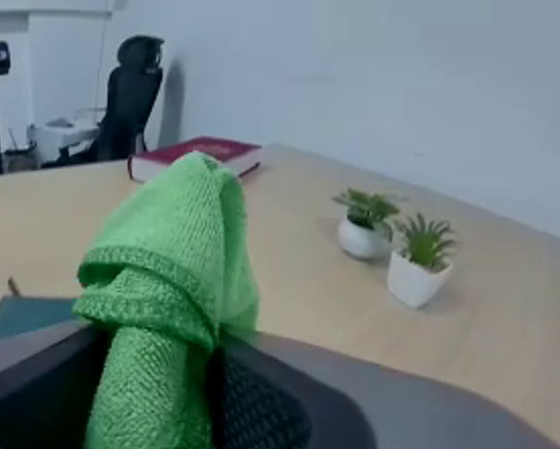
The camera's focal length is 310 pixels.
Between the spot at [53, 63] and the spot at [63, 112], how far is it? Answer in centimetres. 39.2 cm
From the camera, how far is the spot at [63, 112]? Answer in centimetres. 182.0 cm
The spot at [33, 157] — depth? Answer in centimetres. 169.5 cm
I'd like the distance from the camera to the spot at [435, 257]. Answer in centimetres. 33.1 cm
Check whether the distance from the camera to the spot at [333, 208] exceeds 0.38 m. yes
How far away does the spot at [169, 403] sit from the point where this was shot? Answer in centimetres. 6.6 cm
